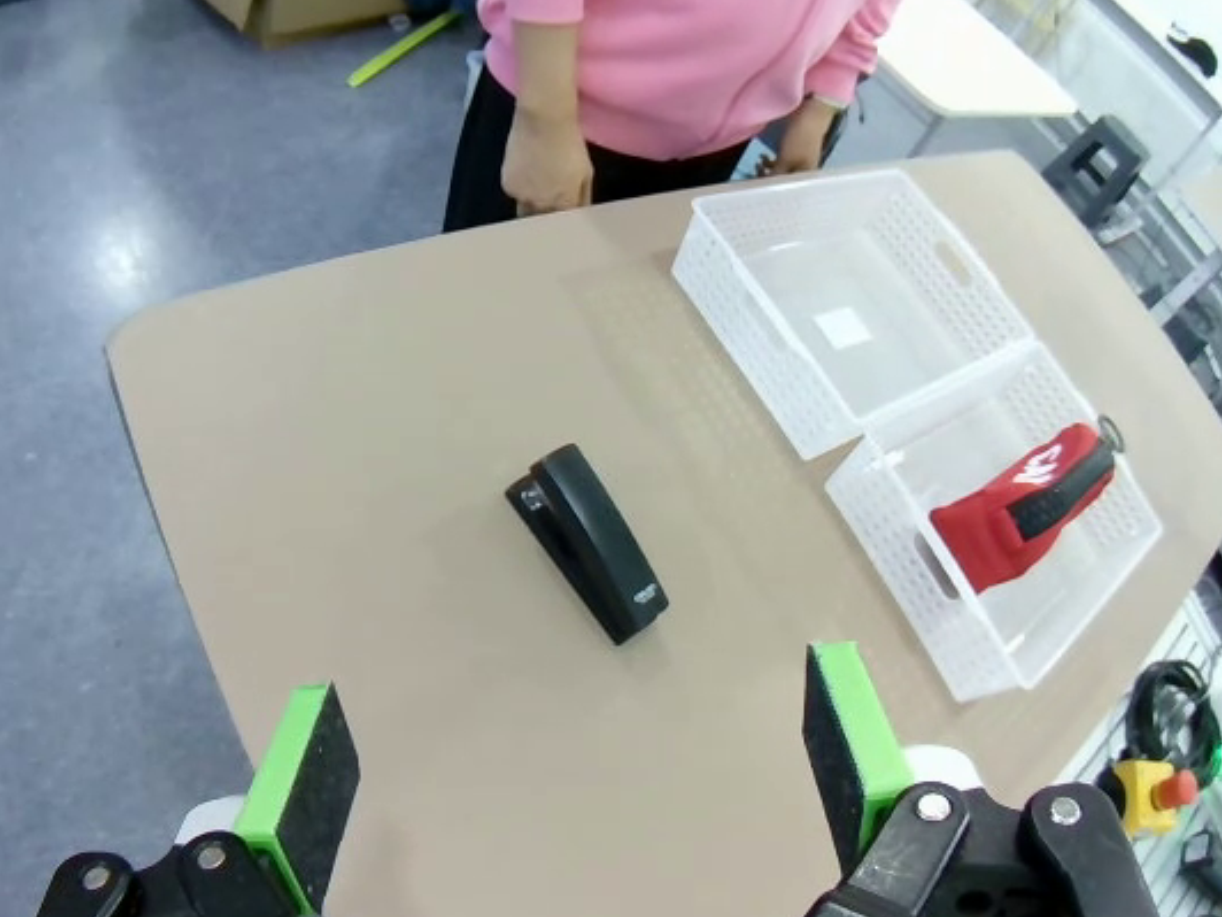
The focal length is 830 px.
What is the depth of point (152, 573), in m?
1.31
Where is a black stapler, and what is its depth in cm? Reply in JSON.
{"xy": [584, 543], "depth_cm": 46.8}
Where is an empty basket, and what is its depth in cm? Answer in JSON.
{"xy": [752, 334], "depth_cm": 59.7}
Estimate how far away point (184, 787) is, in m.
1.14
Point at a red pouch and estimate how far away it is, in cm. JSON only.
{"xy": [1021, 509], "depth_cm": 50.8}
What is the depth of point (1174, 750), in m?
0.70
